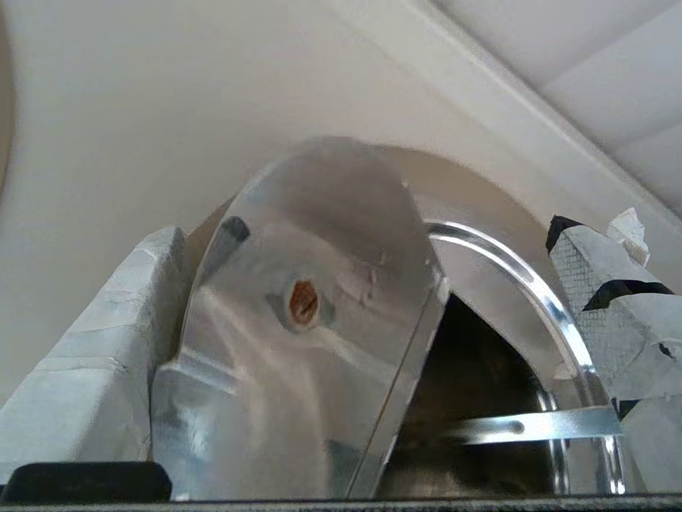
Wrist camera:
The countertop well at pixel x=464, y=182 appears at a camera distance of 24 centimetres.
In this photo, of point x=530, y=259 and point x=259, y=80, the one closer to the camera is point x=259, y=80.
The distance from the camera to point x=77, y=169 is 14 centimetres.
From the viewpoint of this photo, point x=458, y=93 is 25 centimetres away.
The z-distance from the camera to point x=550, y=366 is 25 centimetres.
